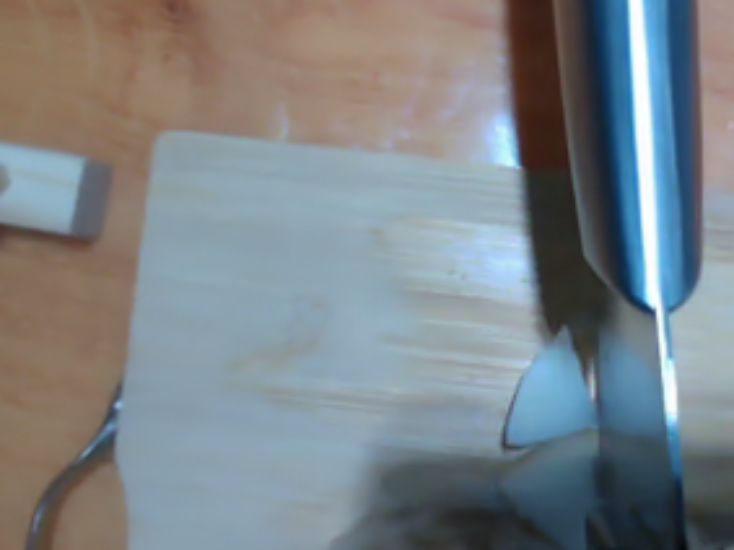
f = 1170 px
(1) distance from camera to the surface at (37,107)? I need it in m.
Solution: 0.307 metres.
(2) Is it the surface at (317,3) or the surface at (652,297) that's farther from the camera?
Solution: The surface at (317,3).
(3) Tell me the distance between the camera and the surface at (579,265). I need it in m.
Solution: 0.274 metres.
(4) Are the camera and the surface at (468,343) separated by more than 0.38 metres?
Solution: No.
